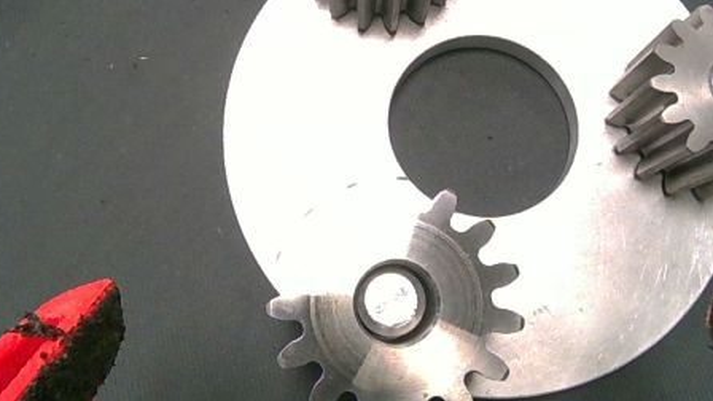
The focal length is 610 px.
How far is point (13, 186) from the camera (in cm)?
16.2
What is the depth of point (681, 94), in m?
0.14
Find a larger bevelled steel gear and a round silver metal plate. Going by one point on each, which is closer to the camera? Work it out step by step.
Larger bevelled steel gear: at (398, 325), depth ≈ 12.2 cm
Round silver metal plate: at (615, 256), depth ≈ 15.5 cm
Comparison: 12.2 < 15.5
Answer: larger bevelled steel gear
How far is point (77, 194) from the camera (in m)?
0.16
